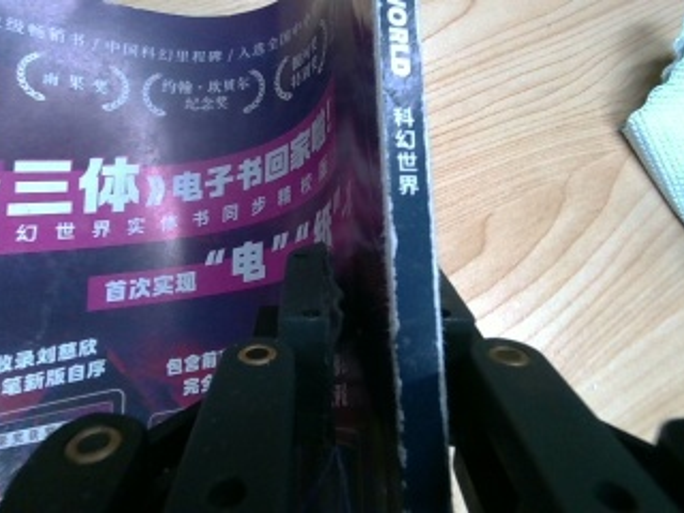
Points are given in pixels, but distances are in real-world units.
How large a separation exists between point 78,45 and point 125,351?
0.349ft

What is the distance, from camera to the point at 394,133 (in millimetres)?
74

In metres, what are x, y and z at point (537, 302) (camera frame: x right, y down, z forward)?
(0.086, 0.020, 0.210)

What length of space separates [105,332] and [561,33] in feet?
0.828

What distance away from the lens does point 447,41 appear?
0.702 feet

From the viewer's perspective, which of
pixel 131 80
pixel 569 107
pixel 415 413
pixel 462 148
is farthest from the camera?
pixel 569 107

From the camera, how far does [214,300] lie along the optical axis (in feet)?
0.530

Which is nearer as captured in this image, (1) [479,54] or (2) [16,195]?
(2) [16,195]

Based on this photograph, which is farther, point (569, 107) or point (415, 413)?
point (569, 107)

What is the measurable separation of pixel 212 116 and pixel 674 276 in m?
0.237

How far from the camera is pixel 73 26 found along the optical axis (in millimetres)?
153

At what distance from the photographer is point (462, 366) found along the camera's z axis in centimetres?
7.6

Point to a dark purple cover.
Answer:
(122,214)

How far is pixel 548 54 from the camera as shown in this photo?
0.776 ft

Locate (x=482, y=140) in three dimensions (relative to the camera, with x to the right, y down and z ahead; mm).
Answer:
(62, -52, 212)

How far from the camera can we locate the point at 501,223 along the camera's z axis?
20.9 cm

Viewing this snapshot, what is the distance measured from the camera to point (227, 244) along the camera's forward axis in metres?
0.165

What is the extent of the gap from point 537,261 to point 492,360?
15.6cm
